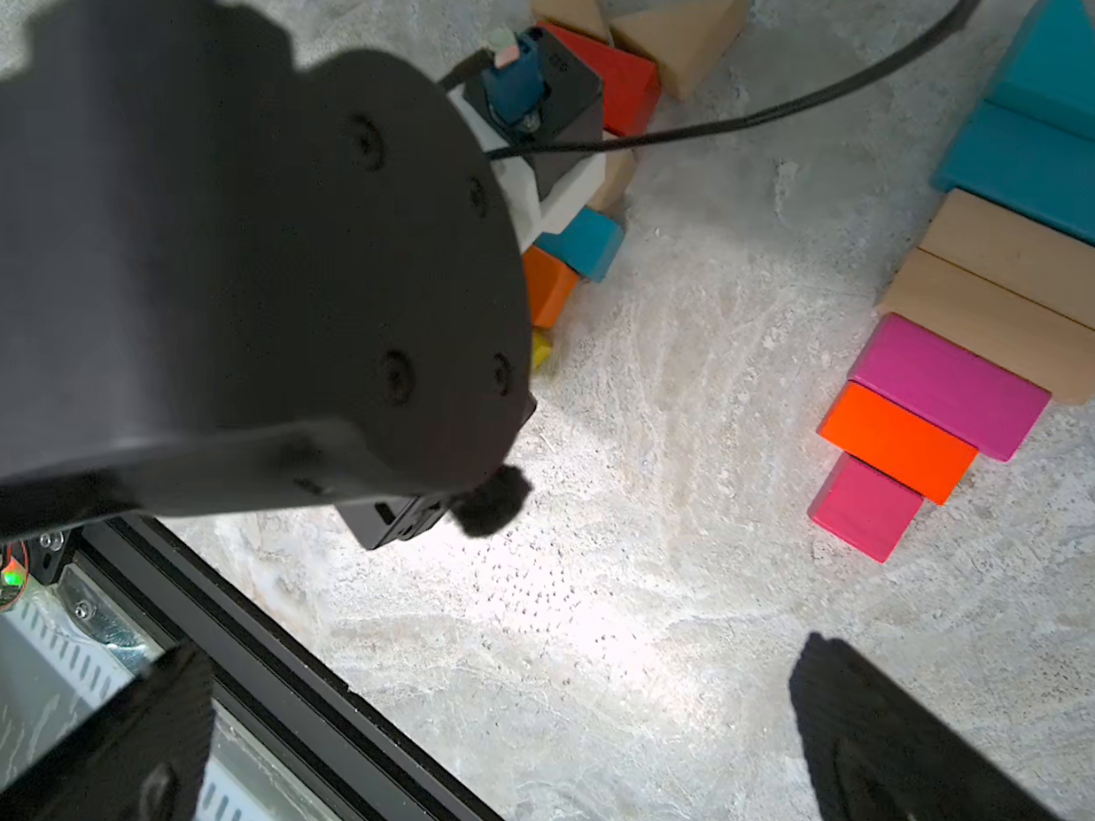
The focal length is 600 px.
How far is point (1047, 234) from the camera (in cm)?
22.4
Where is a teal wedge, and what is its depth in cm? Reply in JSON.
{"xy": [1059, 58], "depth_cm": 21.5}
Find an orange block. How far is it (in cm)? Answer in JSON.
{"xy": [898, 438], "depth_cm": 24.0}
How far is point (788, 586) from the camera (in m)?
0.262
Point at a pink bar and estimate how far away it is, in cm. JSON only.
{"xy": [949, 383], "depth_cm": 23.4}
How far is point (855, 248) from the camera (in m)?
0.259
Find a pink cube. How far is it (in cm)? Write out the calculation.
Pixel: (865, 503)
Opposite edges: (844, 541), (884, 475)
Size in the image = √((884 − 844)² + (541 − 475)²) = 77 px
Real size ≈ 3.0 cm
Distance = focal length × real size / size in the image = 600 × 3.0 / 77 = 23.4 cm
